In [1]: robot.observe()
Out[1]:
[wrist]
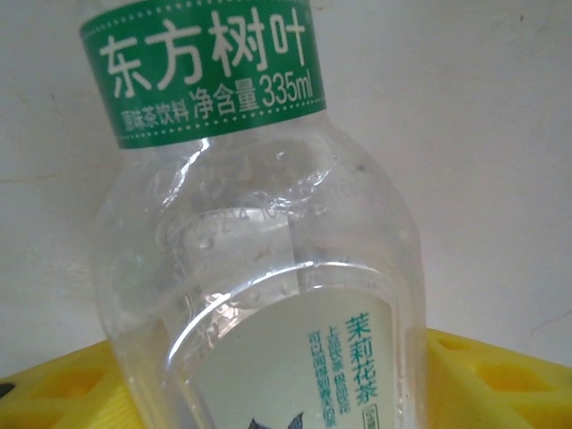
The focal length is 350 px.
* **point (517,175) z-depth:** 12.5 centimetres
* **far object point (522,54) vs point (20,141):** point (522,54)
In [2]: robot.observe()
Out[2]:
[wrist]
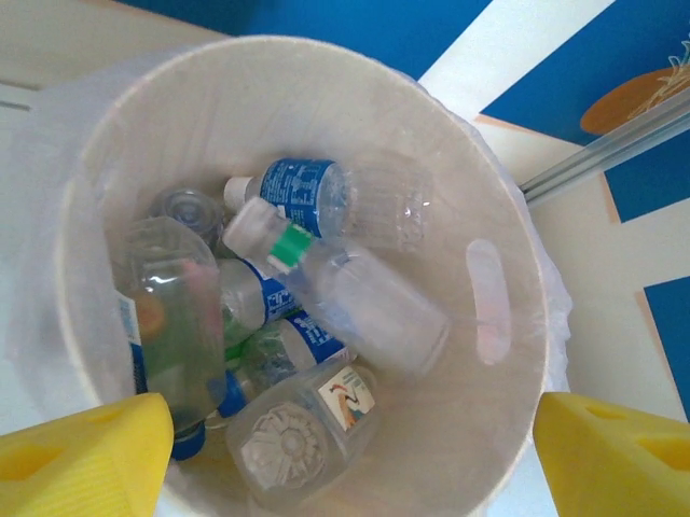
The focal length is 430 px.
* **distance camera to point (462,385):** 28.5 centimetres
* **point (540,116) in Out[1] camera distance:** 12.0 centimetres
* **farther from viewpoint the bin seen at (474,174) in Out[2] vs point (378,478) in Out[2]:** the bin seen at (474,174) in Out[2]
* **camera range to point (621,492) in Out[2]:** 6.6 centimetres
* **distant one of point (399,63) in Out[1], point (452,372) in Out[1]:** point (399,63) in Out[1]
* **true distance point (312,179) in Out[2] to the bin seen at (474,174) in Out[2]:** 11.1 centimetres
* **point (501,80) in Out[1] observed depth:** 11.2 centimetres
